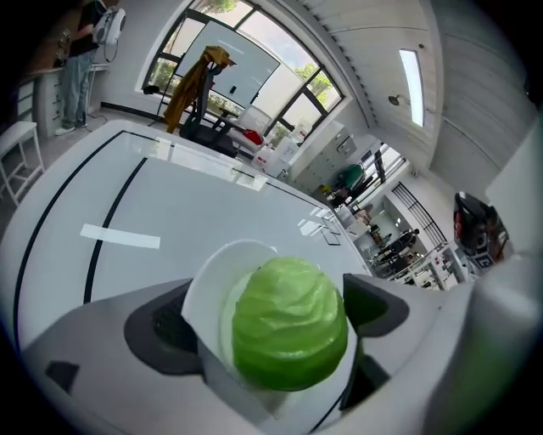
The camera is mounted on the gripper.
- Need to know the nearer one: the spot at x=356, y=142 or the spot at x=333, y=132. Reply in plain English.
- The spot at x=333, y=132 sits closer.
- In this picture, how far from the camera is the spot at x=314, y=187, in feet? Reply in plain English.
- Close to 10.7 feet.
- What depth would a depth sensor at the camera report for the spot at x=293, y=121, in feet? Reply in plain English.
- About 7.9 feet.
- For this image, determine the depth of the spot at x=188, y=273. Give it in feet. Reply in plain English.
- It's about 0.3 feet away.
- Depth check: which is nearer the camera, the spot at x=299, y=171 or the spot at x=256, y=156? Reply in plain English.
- The spot at x=256, y=156 is nearer.
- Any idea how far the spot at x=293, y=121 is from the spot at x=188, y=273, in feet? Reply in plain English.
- 10.6 feet
